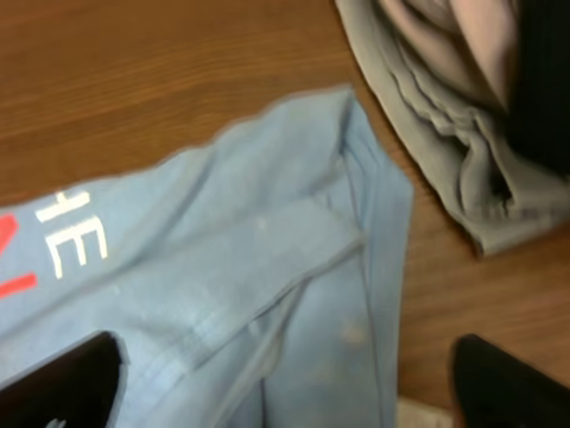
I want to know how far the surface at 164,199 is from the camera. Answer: The camera is 192 mm from the surface at 164,199.
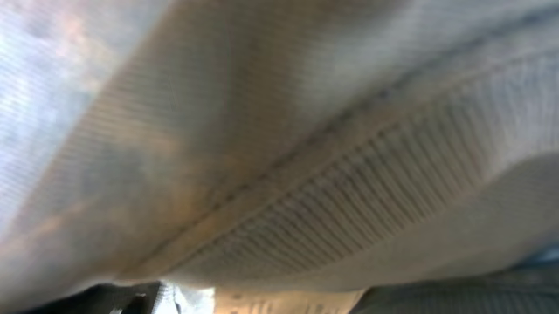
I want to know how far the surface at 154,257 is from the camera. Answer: The camera is 83 mm from the surface at 154,257.
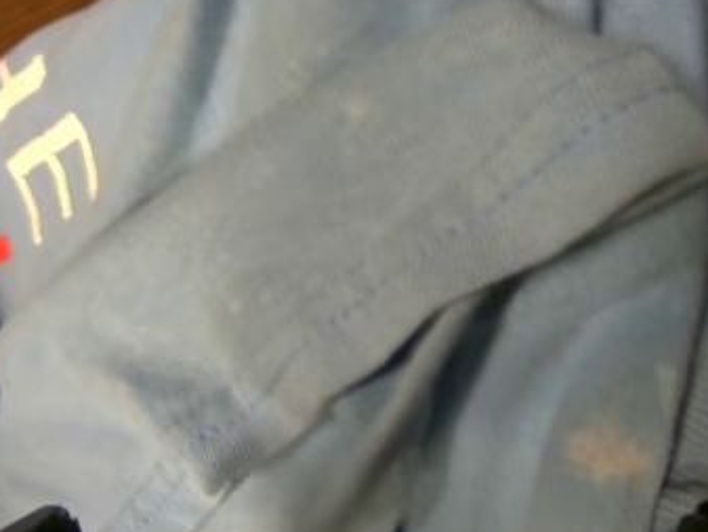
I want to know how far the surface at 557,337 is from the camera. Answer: The camera is 95 mm from the surface at 557,337.
